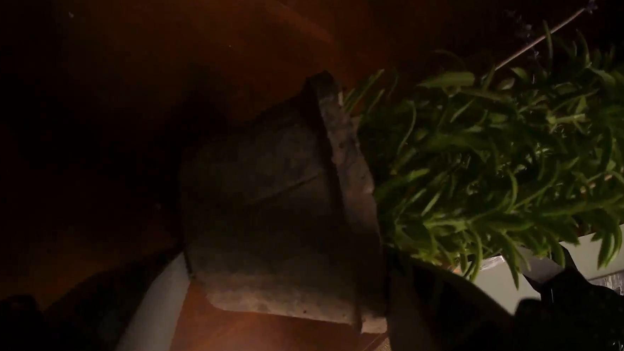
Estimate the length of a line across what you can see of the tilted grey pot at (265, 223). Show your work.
Actual size: about 6.2 cm
Edges: (181, 228), (373, 199)
Size in the image = sqrt((373 - 181)^2 + (228 - 199)^2) = 194 px
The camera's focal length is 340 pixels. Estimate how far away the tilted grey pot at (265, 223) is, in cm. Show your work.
Distance from the camera = focal length * actual size / size in the image = 340 * 6.2 / 194 = 10.9 cm
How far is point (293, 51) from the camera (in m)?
0.29
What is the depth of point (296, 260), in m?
0.10
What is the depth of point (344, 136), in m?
0.10
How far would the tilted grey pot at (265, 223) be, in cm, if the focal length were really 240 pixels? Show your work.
Distance from the camera = focal length * actual size / size in the image = 240 * 6.2 / 194 = 7.7 cm
